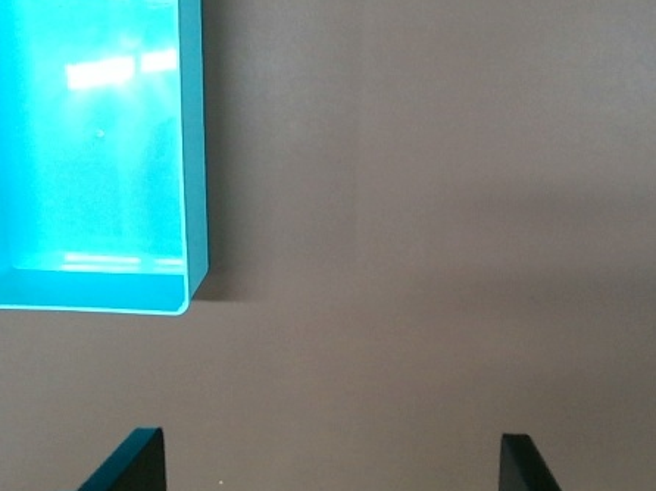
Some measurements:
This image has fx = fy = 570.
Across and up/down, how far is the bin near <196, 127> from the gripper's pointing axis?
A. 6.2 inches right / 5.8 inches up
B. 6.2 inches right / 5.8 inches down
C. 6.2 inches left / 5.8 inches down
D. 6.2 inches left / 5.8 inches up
D. 6.2 inches left / 5.8 inches up
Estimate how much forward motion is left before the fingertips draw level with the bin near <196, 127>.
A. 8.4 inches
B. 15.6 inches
B. 15.6 inches
